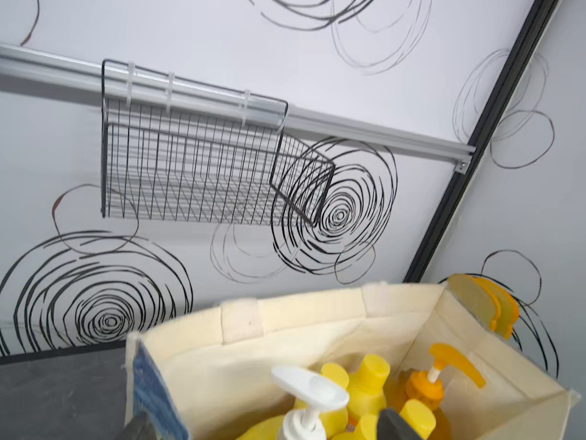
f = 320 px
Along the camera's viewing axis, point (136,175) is 47.5 centimeters out.
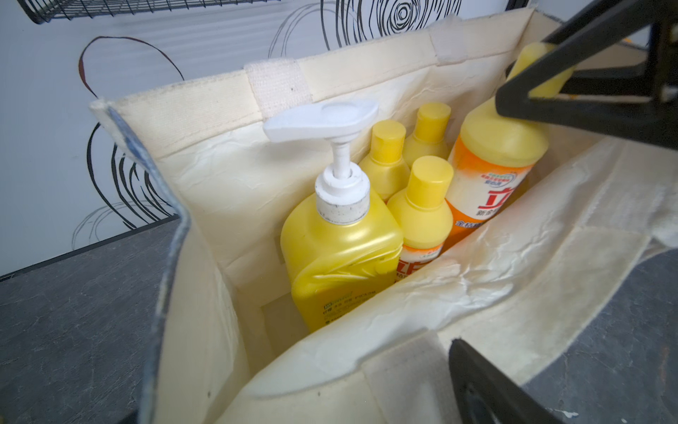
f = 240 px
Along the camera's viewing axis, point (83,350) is 31.6 centimeters out.
